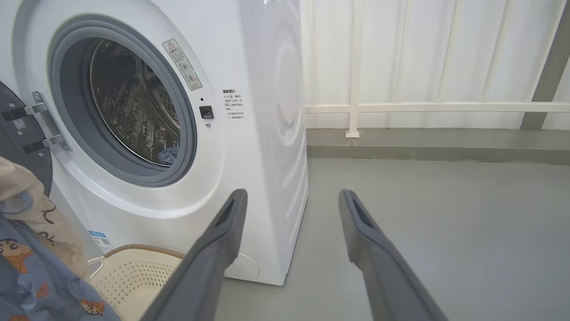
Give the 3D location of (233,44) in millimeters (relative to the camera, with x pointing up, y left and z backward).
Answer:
(158, 69, -310)

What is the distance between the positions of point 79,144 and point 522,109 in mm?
1532

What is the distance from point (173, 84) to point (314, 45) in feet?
2.69

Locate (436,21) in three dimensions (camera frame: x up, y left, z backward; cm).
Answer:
(56.5, -61.5, -90.3)

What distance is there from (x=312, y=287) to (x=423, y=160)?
76.2 cm

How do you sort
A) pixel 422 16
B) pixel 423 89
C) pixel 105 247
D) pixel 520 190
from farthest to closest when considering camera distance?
pixel 423 89
pixel 422 16
pixel 520 190
pixel 105 247

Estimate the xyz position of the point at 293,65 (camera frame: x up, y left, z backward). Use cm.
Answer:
(22.4, -1.9, -54.2)

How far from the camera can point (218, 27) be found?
303 millimetres

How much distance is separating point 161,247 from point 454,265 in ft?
2.43

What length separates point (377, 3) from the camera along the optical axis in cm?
91.7

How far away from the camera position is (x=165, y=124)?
579 mm

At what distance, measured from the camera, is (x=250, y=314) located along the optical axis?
0.53m

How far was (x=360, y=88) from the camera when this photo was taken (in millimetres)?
1086

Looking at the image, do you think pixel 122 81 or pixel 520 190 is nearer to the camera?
pixel 122 81

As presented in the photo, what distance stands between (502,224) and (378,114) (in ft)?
2.26

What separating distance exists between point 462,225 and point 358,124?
68.1 cm

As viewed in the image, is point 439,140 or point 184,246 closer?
point 184,246

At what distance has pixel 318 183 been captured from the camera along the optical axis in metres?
0.94

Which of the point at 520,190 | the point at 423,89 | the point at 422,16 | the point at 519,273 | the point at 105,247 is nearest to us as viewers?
the point at 519,273

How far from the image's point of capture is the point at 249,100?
34.5 cm

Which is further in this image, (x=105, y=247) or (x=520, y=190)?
(x=520, y=190)

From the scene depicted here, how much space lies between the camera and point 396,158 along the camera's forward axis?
103.8 centimetres

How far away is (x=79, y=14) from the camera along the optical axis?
34.7 cm
